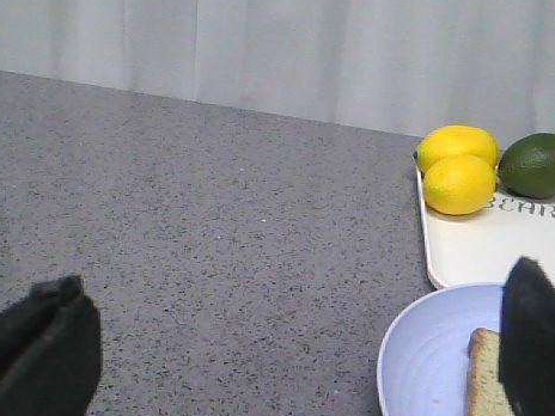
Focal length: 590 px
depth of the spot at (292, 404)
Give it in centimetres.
~33.3 cm
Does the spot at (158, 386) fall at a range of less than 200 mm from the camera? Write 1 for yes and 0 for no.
0
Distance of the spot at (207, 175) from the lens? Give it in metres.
~0.581 m
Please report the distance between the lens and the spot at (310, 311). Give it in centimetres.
~40.7 cm
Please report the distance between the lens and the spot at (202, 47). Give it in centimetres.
~72.8 cm
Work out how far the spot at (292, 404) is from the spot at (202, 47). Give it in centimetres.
~51.2 cm
